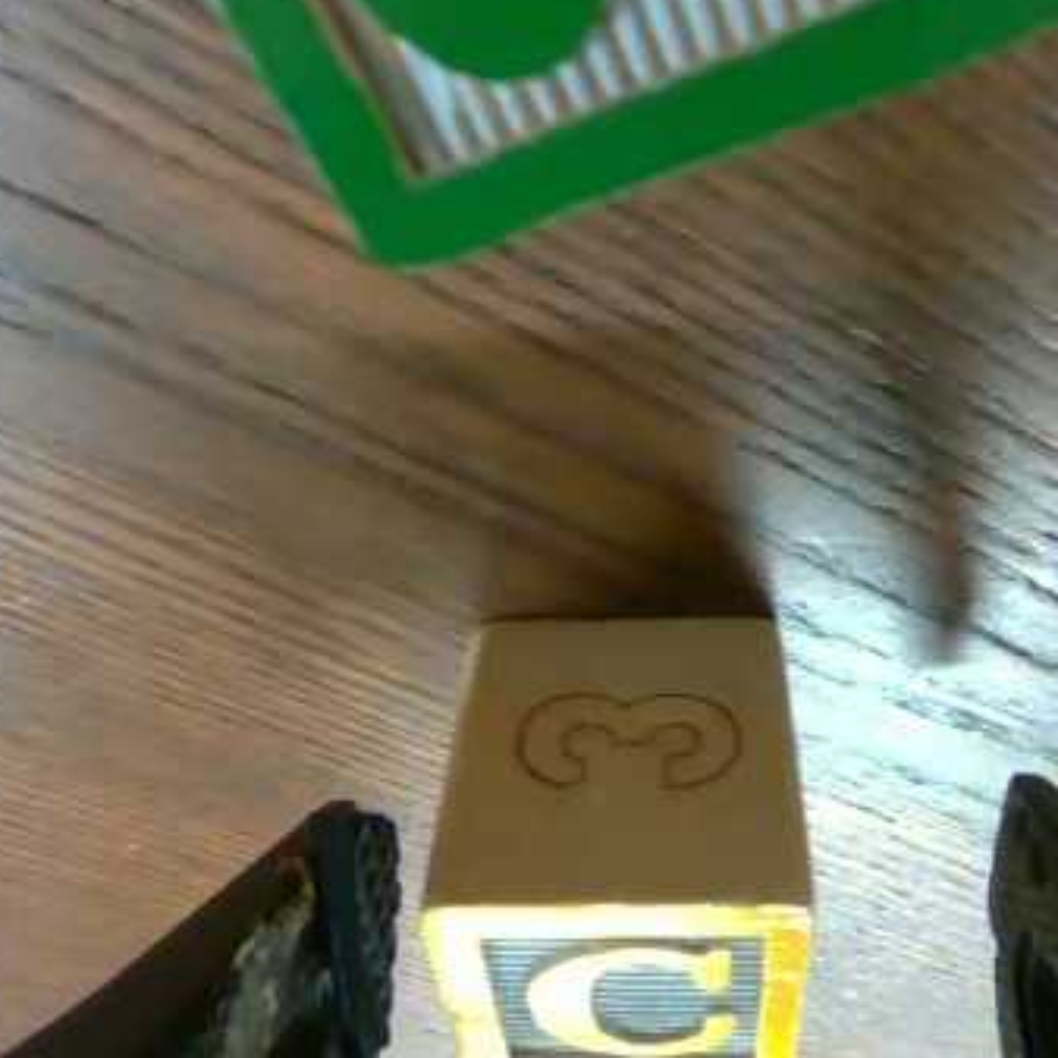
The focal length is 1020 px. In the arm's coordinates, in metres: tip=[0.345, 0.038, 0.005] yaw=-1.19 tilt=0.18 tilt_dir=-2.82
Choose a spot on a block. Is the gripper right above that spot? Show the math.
Block: pixel (616, 880)
Going straight down, the gripper lands at: (648, 857)
Offset right in the image ~ -0.002 m
Offset up in the image ~ 0.018 m (measured parallel to the ground, though from here the point appears below the landing spot)
Image right, in the arm's axes = (cos(yaw), sin(yaw)) = (cos(-1.19), sin(-1.19)) = (0.372, -0.928)
Image up, in the arm's axes = (-sin(yaw), cos(yaw)) = (0.928, 0.372)
Move = offset right * image right + offset up * image up = -0.002 * (0.372, -0.928) + 0.018 * (0.928, 0.372) = (0.016, 0.009) m
Goal = tip + move = (0.345, 0.038) + (0.016, 0.009) = (0.361, 0.047) m
Distance to move = sqrt(0.016**2 + 0.009**2) = 0.018 m
Lined up (within 0.02 m)? 0.018 < 0.02, so yes
